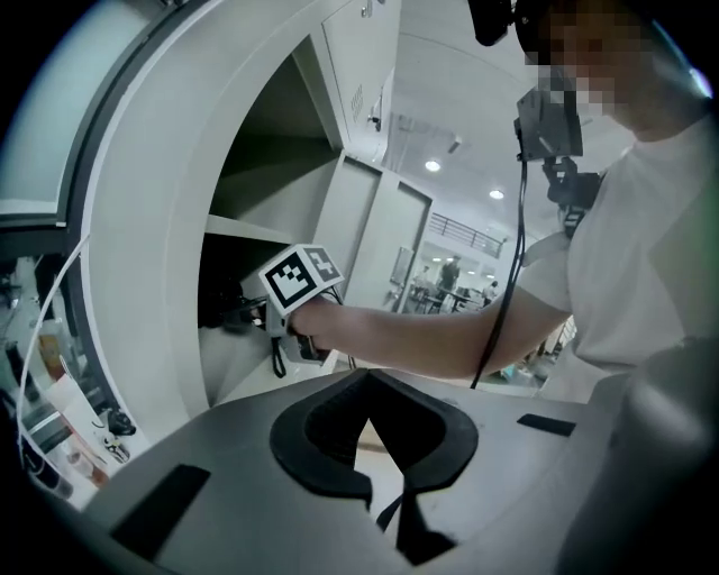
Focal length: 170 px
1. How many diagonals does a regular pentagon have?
A regular pentagon has five diagonals.
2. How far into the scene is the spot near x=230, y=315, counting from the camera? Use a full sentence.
In camera coordinates, the spot near x=230, y=315 has a depth of 22.5 cm.
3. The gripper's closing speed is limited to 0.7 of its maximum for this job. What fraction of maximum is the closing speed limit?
The closing speed is limited to 0.7 of its maximum.
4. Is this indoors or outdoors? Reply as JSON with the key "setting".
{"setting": "indoors"}
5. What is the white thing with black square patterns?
A fiducial marker cube
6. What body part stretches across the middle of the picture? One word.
Arm
